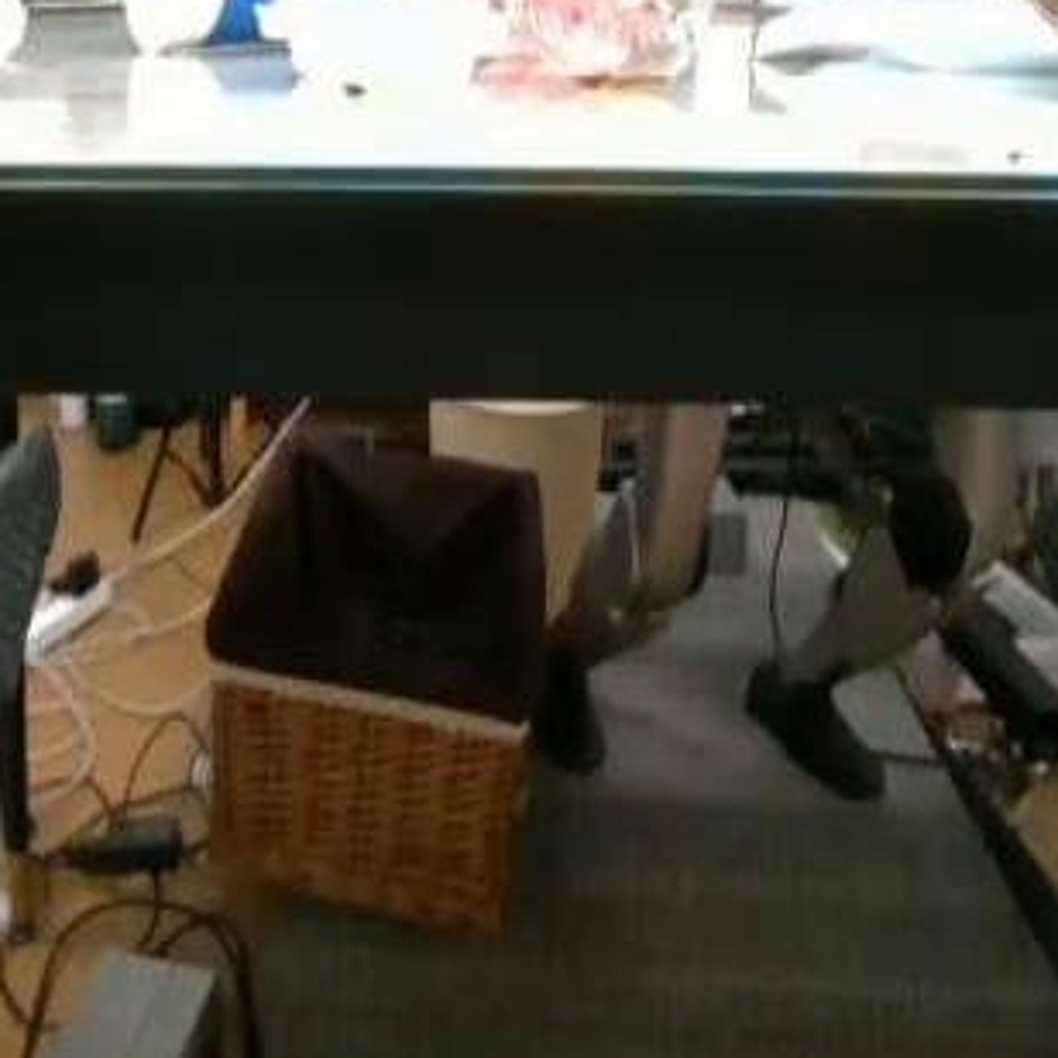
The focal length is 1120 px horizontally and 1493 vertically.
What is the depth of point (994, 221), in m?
0.255
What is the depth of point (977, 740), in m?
1.456
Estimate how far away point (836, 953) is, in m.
1.073
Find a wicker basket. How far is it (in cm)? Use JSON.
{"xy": [355, 798], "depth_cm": 107.2}
